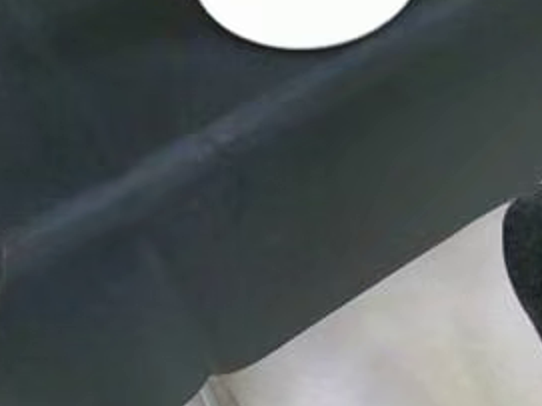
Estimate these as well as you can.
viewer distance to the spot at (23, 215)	21 centimeters
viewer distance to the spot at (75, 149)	22 centimeters
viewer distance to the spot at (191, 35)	23 centimeters
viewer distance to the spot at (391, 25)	23 centimeters
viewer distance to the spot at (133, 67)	23 centimeters
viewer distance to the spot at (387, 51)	23 centimeters
